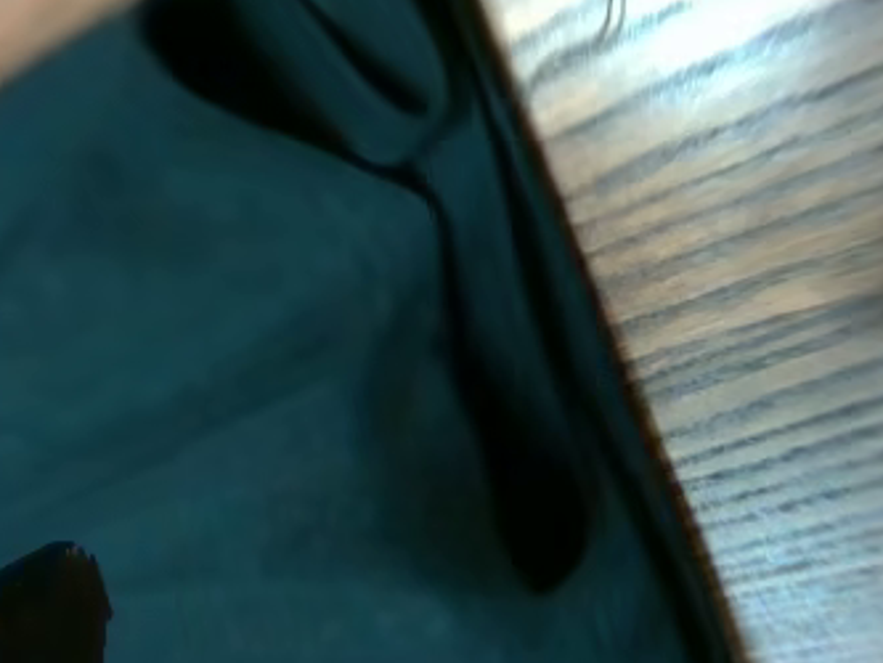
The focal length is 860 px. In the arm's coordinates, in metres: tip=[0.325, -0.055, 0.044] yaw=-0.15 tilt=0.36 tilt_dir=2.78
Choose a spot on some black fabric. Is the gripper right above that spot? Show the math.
Black fabric: pixel (178, 330)
Spot straight below the gripper: (616, 380)
Offset right in the image ≈ -0.092 m
Offset up in the image ≈ -0.007 m (as if seen from straight overhead; perspective puts the point's pixel above the landing spot)
Image right, in the arm's axes = (cos(yaw), sin(yaw)) = (cos(-0.15), sin(-0.15)) = (0.989, -0.149)
Image up, in the arm's axes = (-sin(yaw), cos(yaw)) = (0.149, 0.989)
Move = offset right × image right + offset up × image up = -0.092 × (0.989, -0.149) + (-0.007) × (0.149, 0.989) = (-0.092, 0.007) m
Goal = tip + move = (0.325, -0.055) + (-0.092, 0.007) = (0.233, -0.048) m
Distance to move = √((-0.092)² + 0.007²) = 0.092 m
Lined up (within 0.02 m)? 0.092 ≥ 0.02, so no
